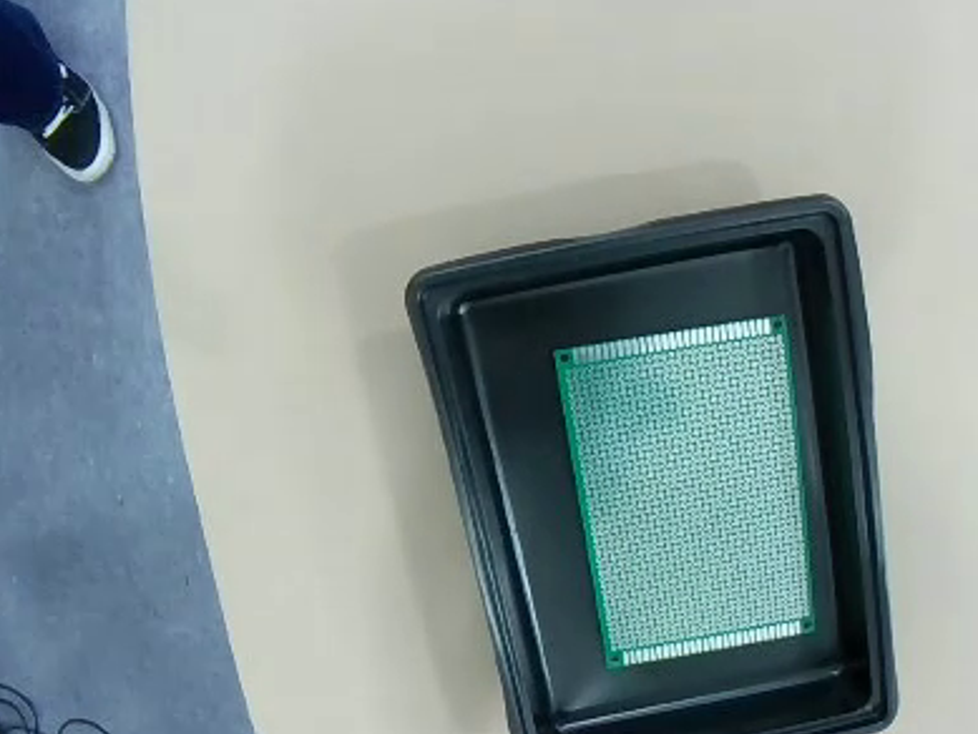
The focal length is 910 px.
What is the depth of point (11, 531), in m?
1.207
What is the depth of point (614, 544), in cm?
31.8
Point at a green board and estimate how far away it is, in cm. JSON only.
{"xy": [682, 418], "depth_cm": 30.4}
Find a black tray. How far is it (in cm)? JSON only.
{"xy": [592, 722], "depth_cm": 33.6}
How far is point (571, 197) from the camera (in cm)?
28.3
